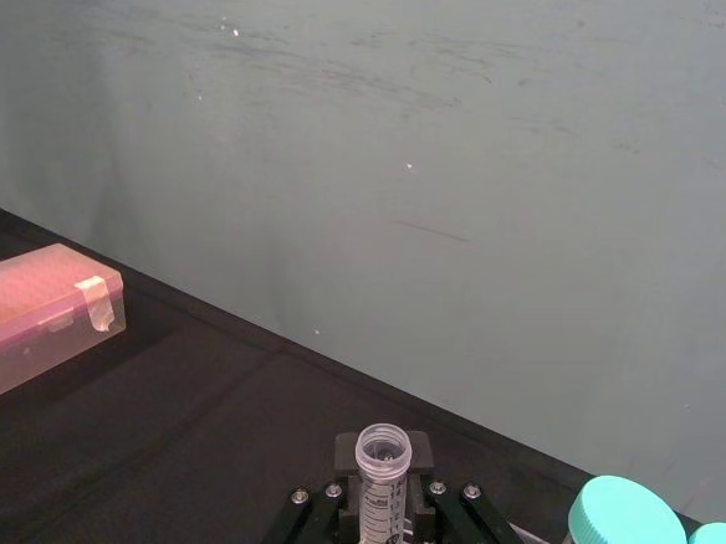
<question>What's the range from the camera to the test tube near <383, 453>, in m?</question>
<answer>Around 0.148 meters.</answer>
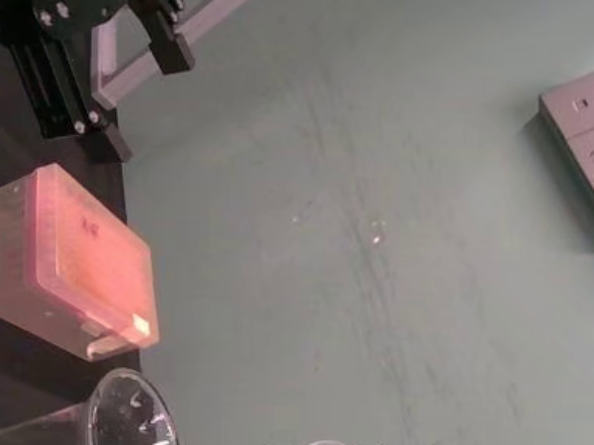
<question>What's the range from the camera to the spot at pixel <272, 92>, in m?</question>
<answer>Around 1.031 meters.</answer>
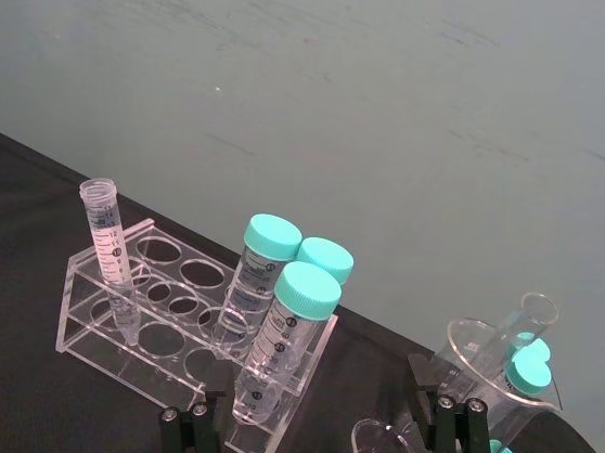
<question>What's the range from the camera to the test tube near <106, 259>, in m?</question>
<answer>Around 0.243 meters.</answer>
